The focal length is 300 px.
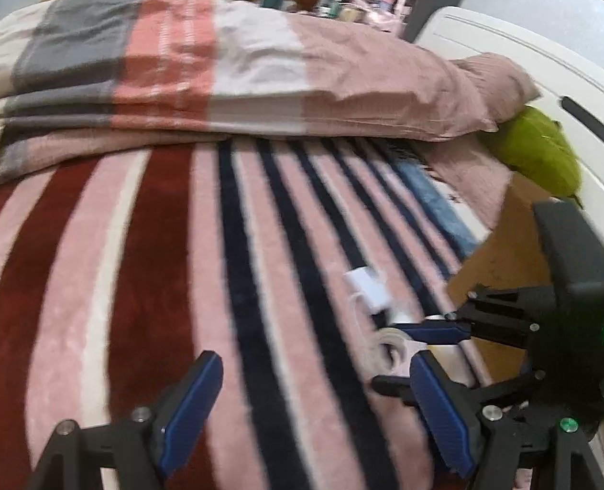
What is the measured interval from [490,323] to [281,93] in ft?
1.44

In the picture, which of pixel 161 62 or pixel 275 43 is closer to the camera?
pixel 161 62

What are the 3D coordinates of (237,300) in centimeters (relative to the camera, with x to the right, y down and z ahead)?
(-5.9, 5.0, 25.8)

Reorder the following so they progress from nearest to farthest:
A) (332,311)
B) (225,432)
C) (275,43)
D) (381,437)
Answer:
1. (225,432)
2. (381,437)
3. (332,311)
4. (275,43)

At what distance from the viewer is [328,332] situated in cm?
26.1

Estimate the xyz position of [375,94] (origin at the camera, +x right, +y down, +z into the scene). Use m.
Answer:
(0.134, -0.289, 0.492)

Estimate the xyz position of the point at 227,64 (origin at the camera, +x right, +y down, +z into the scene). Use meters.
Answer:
(-0.127, -0.305, 0.414)

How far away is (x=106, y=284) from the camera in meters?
0.23

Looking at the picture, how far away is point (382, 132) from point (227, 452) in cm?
57.7

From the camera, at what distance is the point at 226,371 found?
0.21m

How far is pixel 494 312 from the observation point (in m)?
0.19

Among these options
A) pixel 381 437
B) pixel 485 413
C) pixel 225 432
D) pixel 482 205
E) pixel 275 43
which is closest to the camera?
pixel 485 413

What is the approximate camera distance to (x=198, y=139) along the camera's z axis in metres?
0.44

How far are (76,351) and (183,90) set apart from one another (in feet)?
1.25

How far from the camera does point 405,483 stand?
169 millimetres

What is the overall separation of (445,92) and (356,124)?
0.791ft

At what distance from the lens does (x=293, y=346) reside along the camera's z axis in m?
0.24

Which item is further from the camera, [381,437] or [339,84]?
[339,84]

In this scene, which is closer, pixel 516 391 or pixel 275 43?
pixel 516 391

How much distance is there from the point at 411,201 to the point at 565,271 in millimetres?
426

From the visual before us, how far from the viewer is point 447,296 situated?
0.34 meters

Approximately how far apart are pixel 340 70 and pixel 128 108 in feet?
1.21

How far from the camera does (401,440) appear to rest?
0.641 ft
